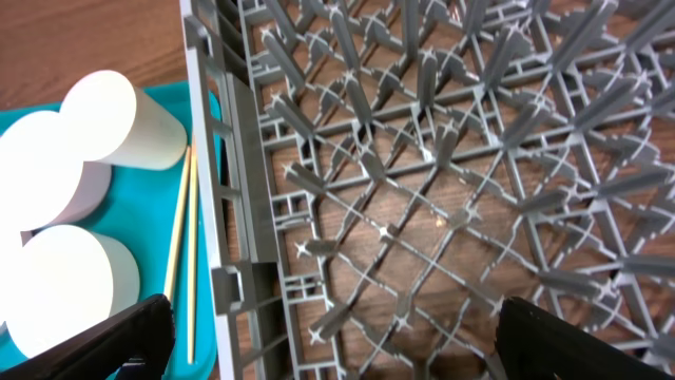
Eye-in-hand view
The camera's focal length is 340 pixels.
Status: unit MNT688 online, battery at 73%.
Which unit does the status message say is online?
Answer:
MNT688
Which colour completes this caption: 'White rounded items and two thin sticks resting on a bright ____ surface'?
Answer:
Turquoise
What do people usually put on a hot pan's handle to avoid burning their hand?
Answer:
An oven mitt or cloth
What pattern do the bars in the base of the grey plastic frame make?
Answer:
They form a criss-cross lattice with upright prongs.
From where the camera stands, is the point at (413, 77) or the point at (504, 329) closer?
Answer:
the point at (504, 329)
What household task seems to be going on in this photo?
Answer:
Sorting items at a dish rack
